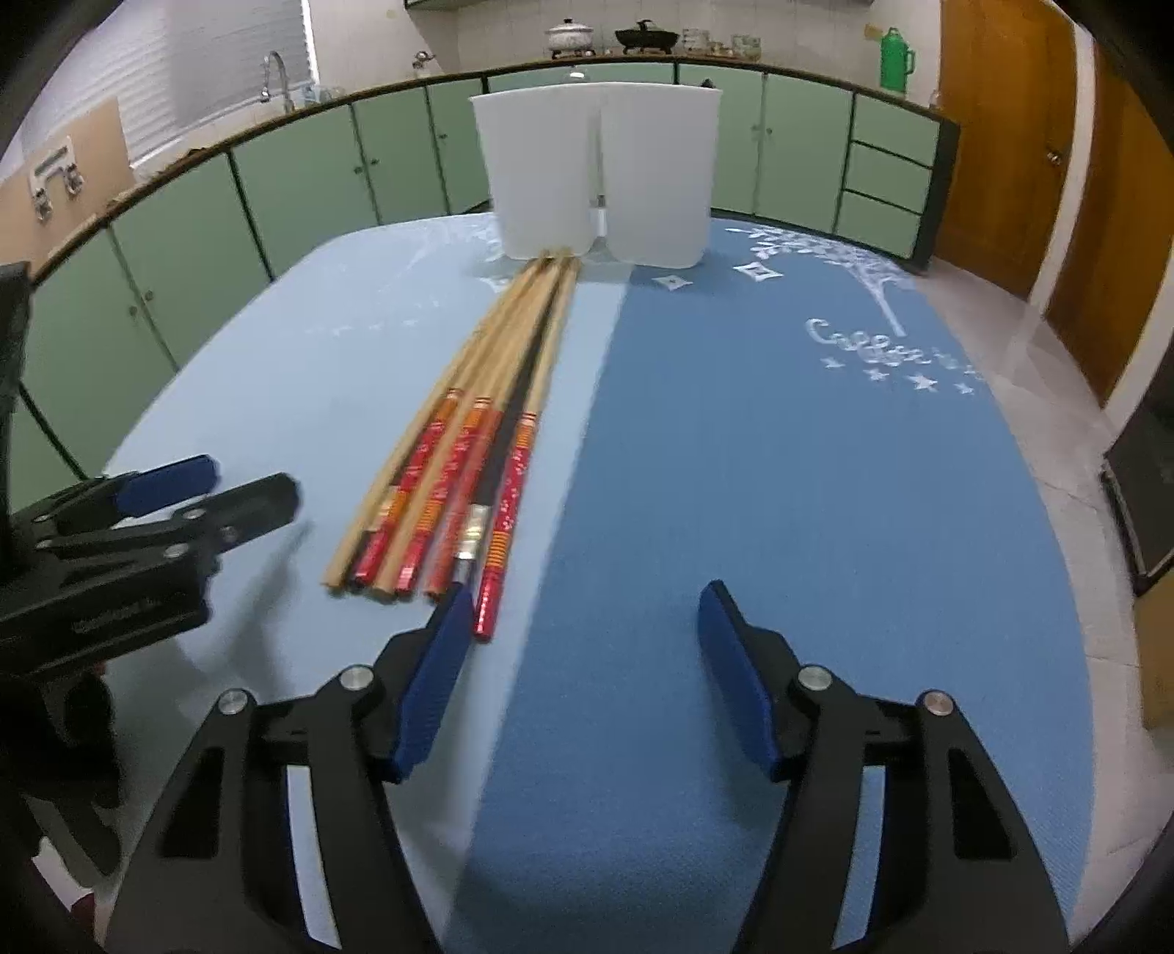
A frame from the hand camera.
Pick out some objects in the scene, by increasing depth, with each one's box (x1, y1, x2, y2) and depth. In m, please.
white plastic cup: [599, 83, 721, 269]; 0.196 m
white plastic cup: [472, 84, 599, 260]; 0.215 m
wooden chopstick: [371, 267, 562, 597]; 0.230 m
green cabinet: [233, 107, 377, 275]; 1.001 m
green cabinet: [354, 87, 445, 224]; 1.203 m
green cabinet: [755, 75, 852, 233]; 1.210 m
green cabinet: [836, 192, 920, 258]; 1.352 m
green cabinet: [679, 64, 763, 214]; 1.476 m
green cabinet: [426, 79, 489, 214]; 1.710 m

